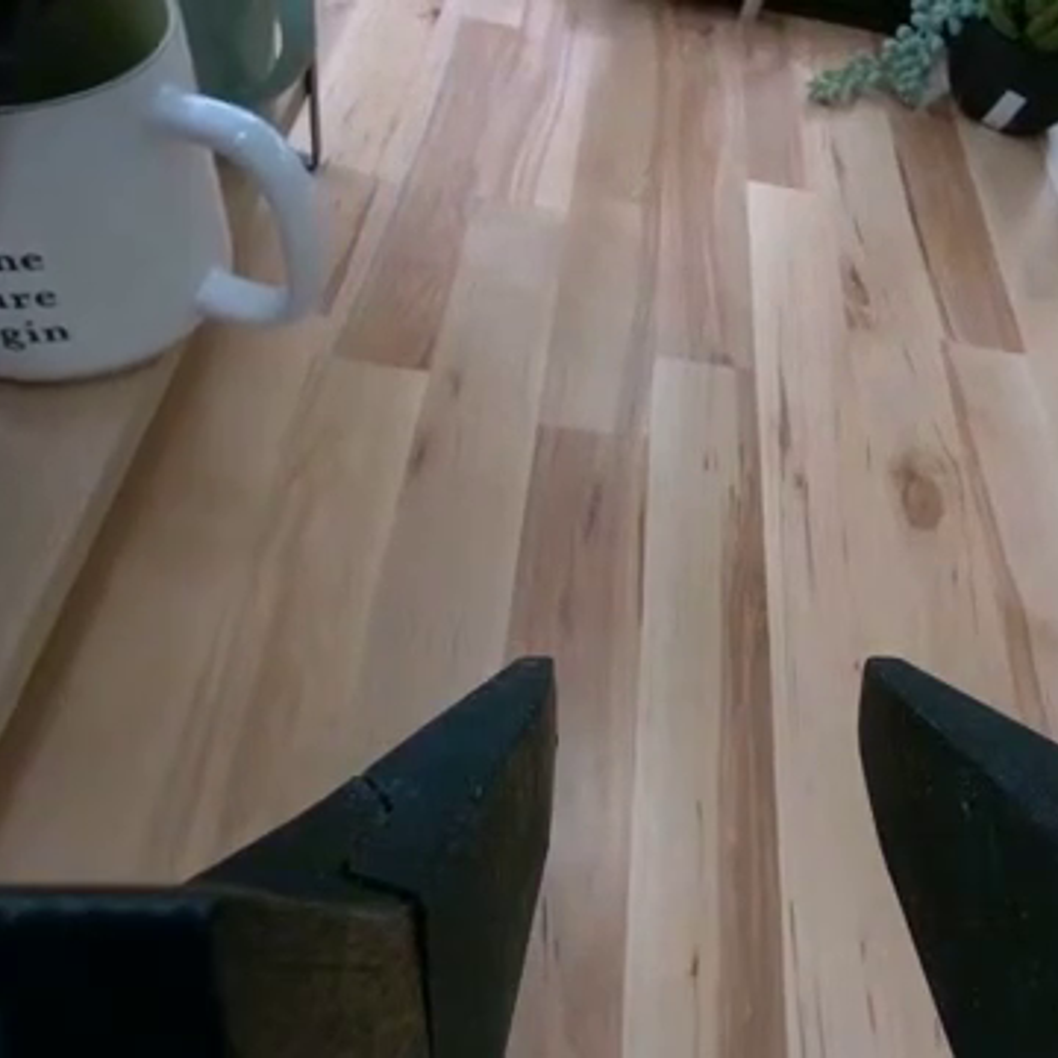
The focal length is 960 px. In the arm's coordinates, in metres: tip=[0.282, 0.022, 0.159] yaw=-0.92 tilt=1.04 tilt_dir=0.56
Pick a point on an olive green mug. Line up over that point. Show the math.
Olive green mug: at (239, 69)
Where the gripper would land: (576, 1036)
Error right in the picture ~ -0.134 m
Error up in the picture ~ 0.264 m
Picture right, in the arm's axes = (cos(yaw), sin(yaw)) = (cos(-0.92), sin(-0.92)) = (0.606, -0.796)
Picture up, in the arm's axes = (-sin(yaw), cos(yaw)) = (0.796, 0.606)
Move = error right * picture right + error up * picture up = -0.134 * (0.606, -0.796) + 0.264 * (0.796, 0.606) = (0.129, 0.267) m
Goal = tip + move = (0.282, 0.022) + (0.129, 0.267) = (0.411, 0.289) m
Length of the move = sqrt(0.129**2 + 0.267**2) = 0.297 m
Already lined up (within 0.02 m)? 0.297 >= 0.02, so no
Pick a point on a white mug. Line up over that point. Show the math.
White mug: at (45, 280)
Where the gripper would land: (576, 1036)
Error right in the picture ~ -0.157 m
Error up in the picture ~ 0.156 m
Picture right, in the arm's axes = (cos(yaw), sin(yaw)) = (cos(-0.92), sin(-0.92)) = (0.606, -0.796)
Picture up, in the arm's axes = (-sin(yaw), cos(yaw)) = (0.796, 0.606)
Move = error right * picture right + error up * picture up = -0.157 * (0.606, -0.796) + 0.156 * (0.796, 0.606) = (0.029, 0.220) m
Goal = tip + move = (0.282, 0.022) + (0.029, 0.220) = (0.311, 0.242) m
Length of the move = sqrt(0.029**2 + 0.220**2) = 0.222 m
Already lined up (within 0.02 m)? 0.222 >= 0.02, so no
